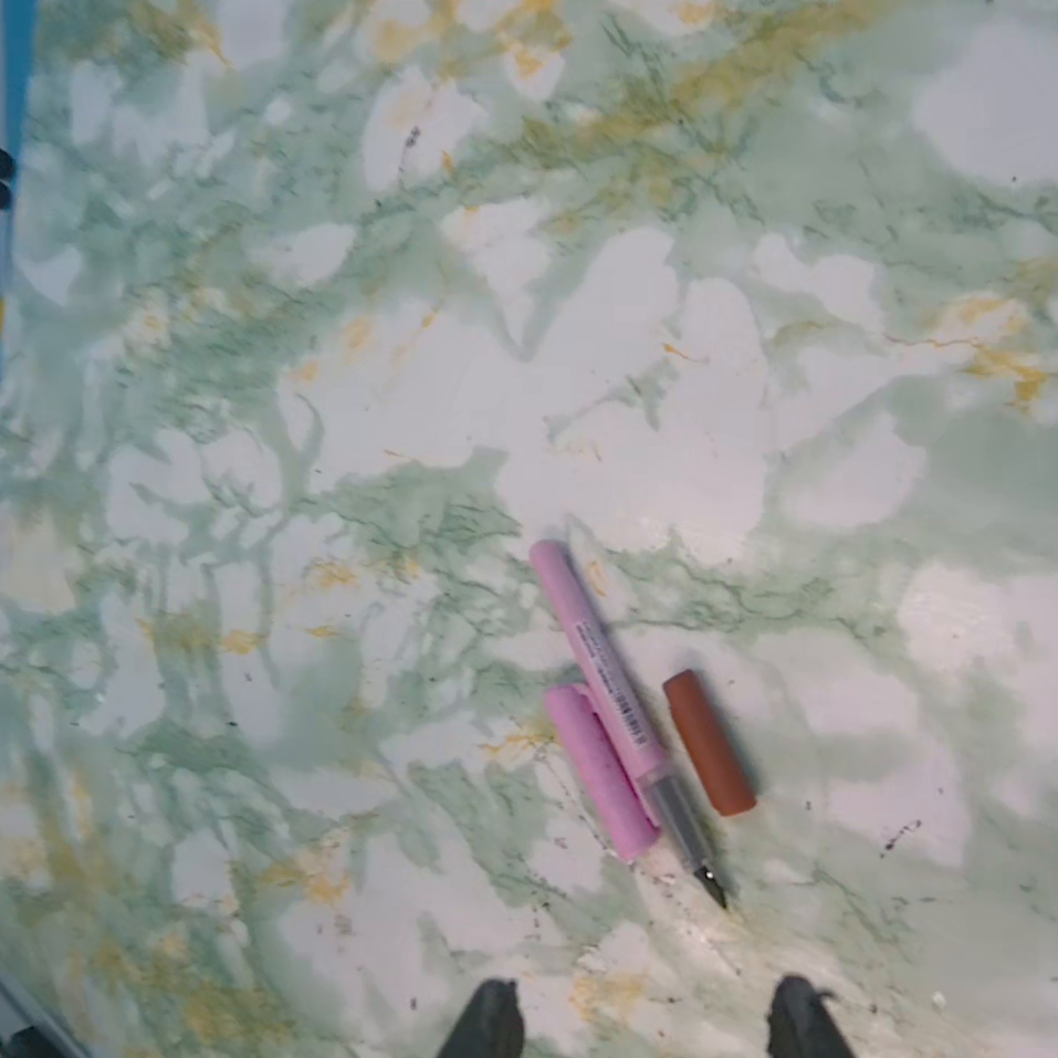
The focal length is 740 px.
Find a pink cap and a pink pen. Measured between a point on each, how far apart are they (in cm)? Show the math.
Pink cap: at (580, 732), depth ≈ 23.7 cm
Pink pen: at (647, 764), depth ≈ 22.6 cm
Gap in the image plane ≈ 2.2 cm
Depth gap = 23.7 - 22.6 = 1.1 cm
Total distance = √(gap in the image plane² + depth gap²) = √(2.2² + 1.1²) = 2.5 cm
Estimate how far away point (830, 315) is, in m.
0.208
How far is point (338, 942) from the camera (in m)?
0.307
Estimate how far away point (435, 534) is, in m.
0.279
